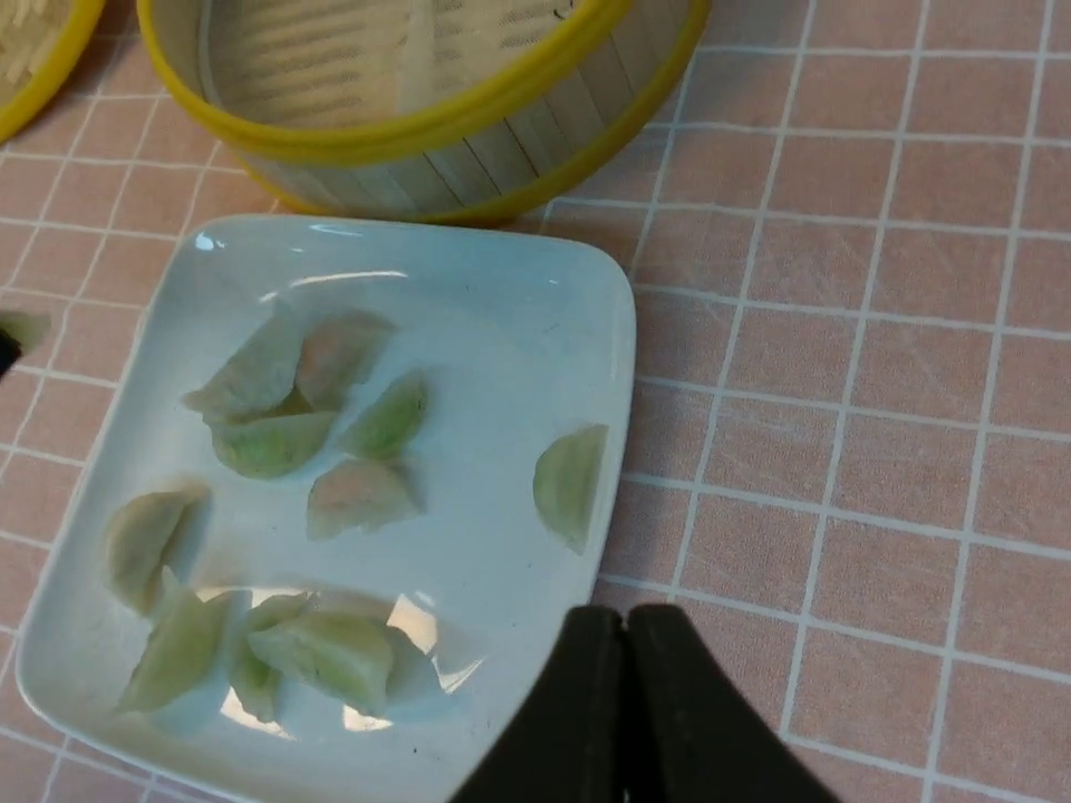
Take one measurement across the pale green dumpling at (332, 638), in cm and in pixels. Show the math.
Real span ≈ 2.9 cm
Edge pixels: (310, 684), (345, 614)
Apparent span = sqrt((345 - 310)^2 + (684 - 614)^2) = 78 px
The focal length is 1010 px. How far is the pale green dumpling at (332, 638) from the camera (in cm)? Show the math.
Depth = focal length * real span / apparent span = 1010 * 2.9 / 78 = 37.6 cm
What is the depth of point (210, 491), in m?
0.441
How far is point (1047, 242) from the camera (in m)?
0.377
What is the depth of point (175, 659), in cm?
39.7
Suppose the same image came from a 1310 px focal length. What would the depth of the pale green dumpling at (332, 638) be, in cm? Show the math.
Depth = focal length * real span / apparent span = 1310 * 2.9 / 78 = 48.7 cm
